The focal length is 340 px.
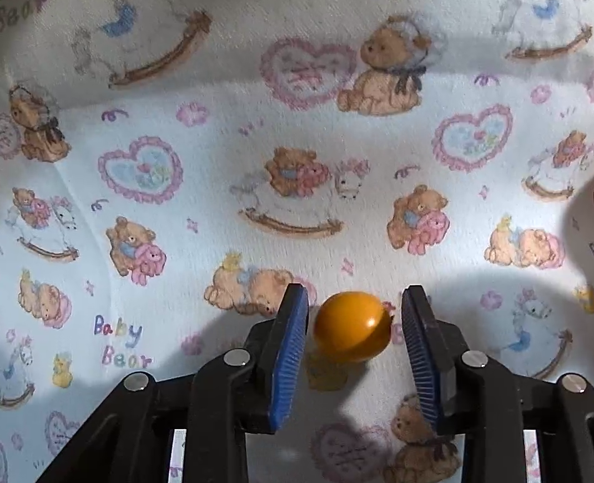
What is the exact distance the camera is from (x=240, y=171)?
0.401ft

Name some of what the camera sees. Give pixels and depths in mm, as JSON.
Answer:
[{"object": "yellow cherry tomato", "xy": [351, 327], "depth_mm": 111}, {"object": "bear-print cloth", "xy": [186, 68], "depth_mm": 88}]

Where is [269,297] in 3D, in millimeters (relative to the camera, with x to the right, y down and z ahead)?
(-12, 24, 148)

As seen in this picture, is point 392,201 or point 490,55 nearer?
point 490,55

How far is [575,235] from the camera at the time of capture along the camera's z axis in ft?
0.463

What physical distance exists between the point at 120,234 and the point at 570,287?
0.216 metres

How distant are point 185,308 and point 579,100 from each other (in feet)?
0.649

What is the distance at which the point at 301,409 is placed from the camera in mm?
119

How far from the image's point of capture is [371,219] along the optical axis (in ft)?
0.470

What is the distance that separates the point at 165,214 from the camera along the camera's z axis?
0.137 meters

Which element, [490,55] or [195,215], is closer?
[490,55]

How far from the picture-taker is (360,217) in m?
0.142

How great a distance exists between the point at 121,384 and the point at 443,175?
13.6 centimetres

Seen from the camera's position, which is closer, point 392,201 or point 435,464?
point 435,464

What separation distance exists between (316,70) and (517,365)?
0.136 meters

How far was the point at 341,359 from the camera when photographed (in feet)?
0.383

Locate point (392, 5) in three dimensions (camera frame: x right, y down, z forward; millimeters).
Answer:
(24, -65, 75)

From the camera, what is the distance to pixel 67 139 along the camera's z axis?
0.341 feet
